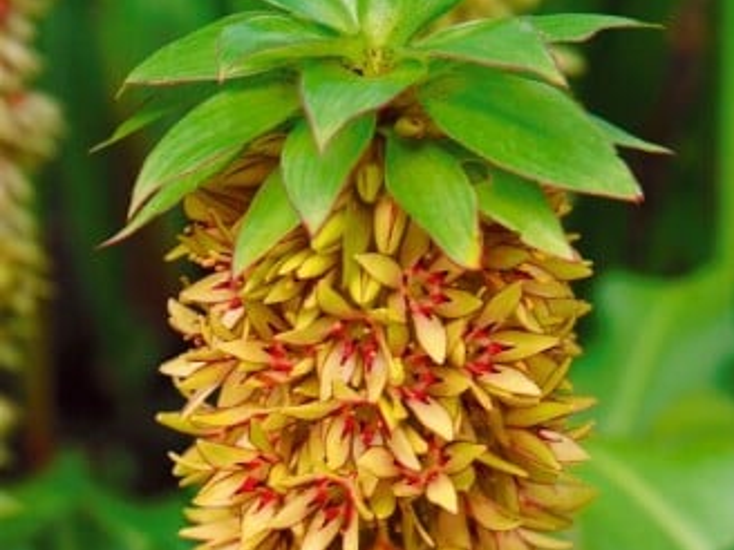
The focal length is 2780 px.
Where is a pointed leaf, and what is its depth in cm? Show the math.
Location: (527, 130)
Edge pixels: (426, 83), (638, 188)
Apparent span = √((638 − 426)² + (188 − 83)²) = 237 px
True span ≈ 4.2 cm
Distance = focal length × true span / apparent span = 2780 × 4.2 / 237 = 49.3 cm
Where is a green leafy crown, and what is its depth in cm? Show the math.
Location: (379, 86)
Edge pixels: (128, 81), (643, 144)
Apparent span = √((643 − 128)² + (144 − 81)²) = 519 px
True span ≈ 9.2 cm
Distance = focal length × true span / apparent span = 2780 × 9.2 / 519 = 49.3 cm
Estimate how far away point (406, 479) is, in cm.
50.7
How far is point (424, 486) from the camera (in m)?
0.507
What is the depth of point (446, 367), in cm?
50.4
